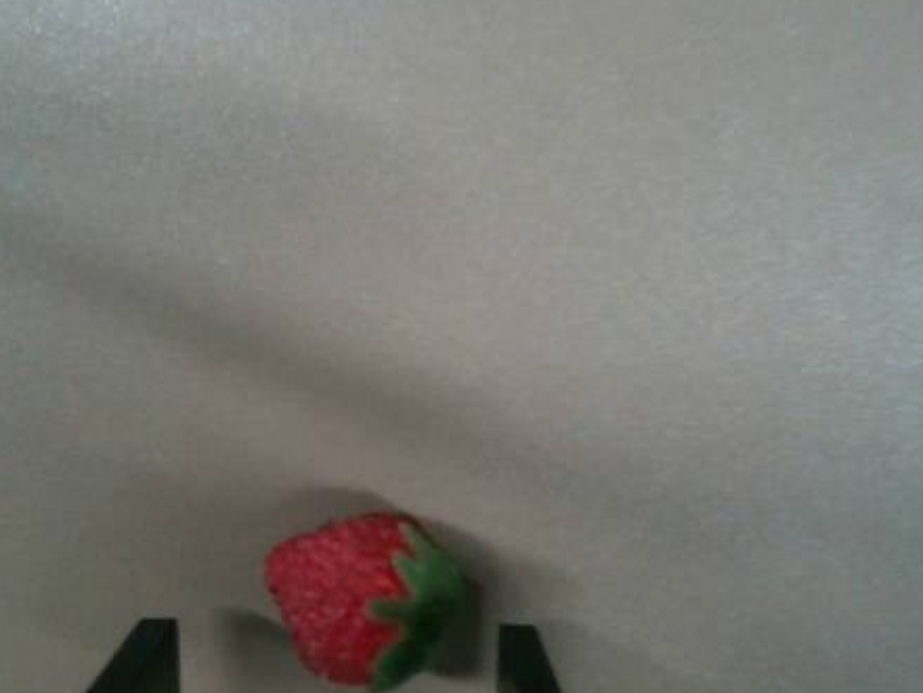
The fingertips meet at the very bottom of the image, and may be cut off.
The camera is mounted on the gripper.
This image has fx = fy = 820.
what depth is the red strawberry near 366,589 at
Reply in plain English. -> About 13.9 cm from the camera.
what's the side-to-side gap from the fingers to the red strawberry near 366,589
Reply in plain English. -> 0.7 cm right.
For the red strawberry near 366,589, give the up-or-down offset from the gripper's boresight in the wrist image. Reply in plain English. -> You need 2.9 cm up.
